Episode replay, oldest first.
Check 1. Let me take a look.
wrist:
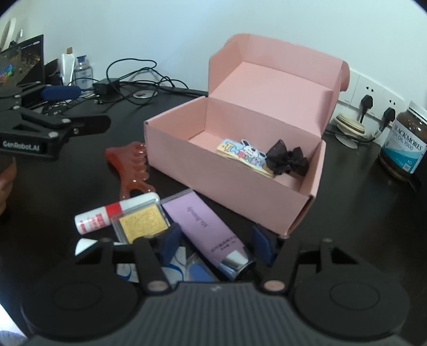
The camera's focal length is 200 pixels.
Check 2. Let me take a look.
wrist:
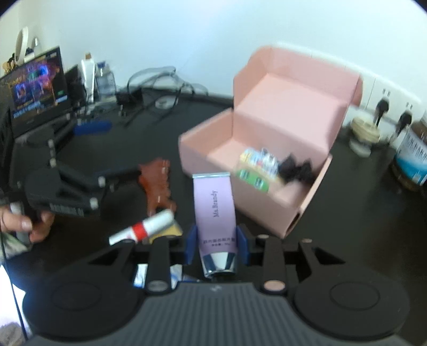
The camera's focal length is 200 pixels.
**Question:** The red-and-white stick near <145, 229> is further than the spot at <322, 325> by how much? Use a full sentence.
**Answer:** The depth offset of the red-and-white stick near <145, 229> relative to the spot at <322, 325> is 17.1cm.

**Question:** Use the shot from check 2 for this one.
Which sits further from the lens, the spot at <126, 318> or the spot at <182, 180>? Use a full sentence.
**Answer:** Between the spot at <182, 180> and the spot at <126, 318>, the greater distance from the camera belongs to the spot at <182, 180>.

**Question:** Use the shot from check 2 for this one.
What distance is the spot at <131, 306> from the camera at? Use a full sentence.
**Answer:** The spot at <131, 306> has a depth from the camera of 4.3cm.

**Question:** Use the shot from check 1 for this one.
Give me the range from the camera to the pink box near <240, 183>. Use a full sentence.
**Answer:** The camera sees the pink box near <240, 183> at a depth of 16.6cm.

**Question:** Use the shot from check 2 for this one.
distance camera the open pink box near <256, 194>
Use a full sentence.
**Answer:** Relative to the camera, the open pink box near <256, 194> sits at a depth of 21.6cm.

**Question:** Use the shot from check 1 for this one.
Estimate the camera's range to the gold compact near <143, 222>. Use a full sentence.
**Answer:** Along the camera's viewing axis, the gold compact near <143, 222> is 15.2cm out.

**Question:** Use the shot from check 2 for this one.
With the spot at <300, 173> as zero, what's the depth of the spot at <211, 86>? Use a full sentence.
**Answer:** The range offset of the spot at <211, 86> beyond the spot at <300, 173> is 25.0cm.

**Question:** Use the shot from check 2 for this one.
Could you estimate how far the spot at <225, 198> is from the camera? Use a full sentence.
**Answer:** From the lens, the spot at <225, 198> is about 14.9cm away.

